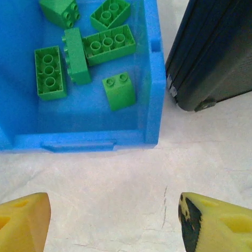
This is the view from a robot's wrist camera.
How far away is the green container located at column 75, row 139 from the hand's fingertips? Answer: 123 mm.
